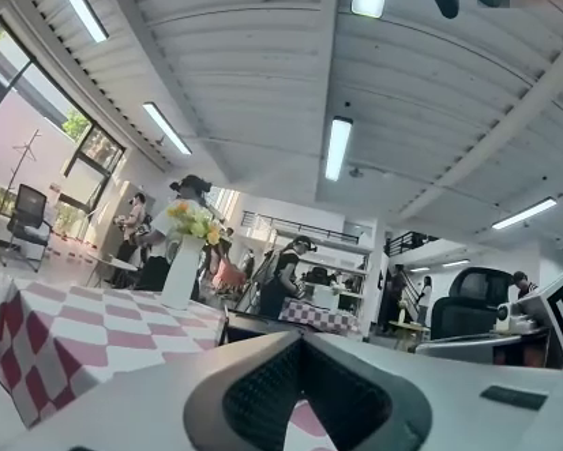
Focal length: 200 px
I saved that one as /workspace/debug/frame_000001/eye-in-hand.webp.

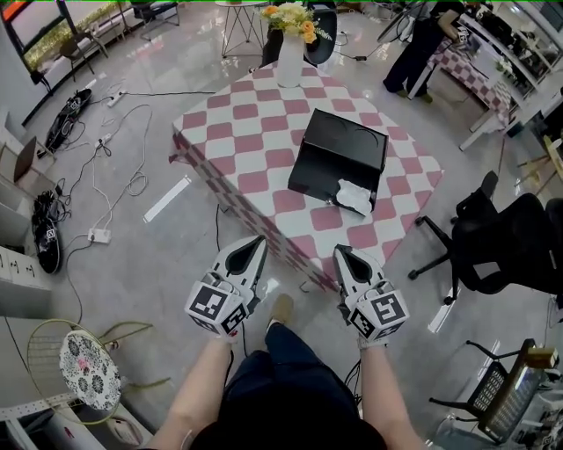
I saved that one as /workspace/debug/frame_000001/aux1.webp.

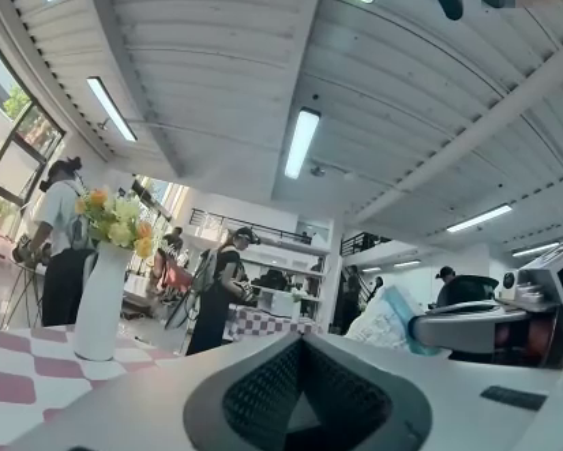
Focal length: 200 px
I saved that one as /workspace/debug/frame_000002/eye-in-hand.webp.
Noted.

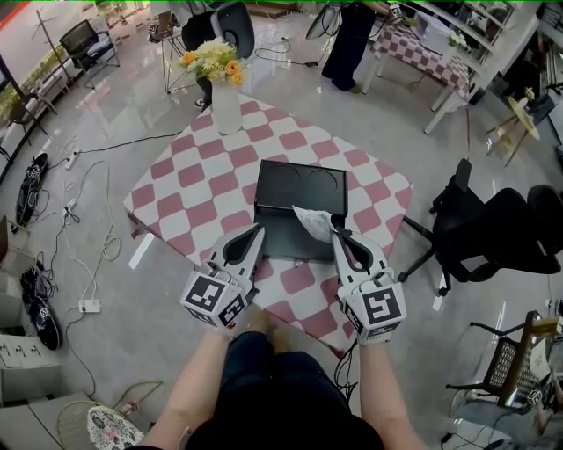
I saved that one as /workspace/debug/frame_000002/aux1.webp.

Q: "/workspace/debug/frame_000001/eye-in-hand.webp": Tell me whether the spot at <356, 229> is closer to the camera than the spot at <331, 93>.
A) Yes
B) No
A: B
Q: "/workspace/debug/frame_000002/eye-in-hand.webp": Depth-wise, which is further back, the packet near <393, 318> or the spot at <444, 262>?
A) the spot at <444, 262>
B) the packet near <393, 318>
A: A
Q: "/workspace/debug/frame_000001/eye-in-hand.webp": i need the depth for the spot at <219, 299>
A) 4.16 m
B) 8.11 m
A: A
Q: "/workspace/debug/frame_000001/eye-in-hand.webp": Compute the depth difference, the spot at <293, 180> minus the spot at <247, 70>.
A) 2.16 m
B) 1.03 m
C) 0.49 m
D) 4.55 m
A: A
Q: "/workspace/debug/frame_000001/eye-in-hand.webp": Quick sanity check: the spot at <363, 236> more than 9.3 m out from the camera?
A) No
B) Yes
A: A
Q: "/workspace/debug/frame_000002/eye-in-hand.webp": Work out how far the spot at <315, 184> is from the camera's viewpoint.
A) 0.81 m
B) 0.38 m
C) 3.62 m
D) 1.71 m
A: C
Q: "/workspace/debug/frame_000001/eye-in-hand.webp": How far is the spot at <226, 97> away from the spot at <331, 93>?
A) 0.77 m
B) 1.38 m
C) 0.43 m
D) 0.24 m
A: B
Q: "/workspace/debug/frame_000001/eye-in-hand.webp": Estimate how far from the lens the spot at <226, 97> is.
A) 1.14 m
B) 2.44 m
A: B
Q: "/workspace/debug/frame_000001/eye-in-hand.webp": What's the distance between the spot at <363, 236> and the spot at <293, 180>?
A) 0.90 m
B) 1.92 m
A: B
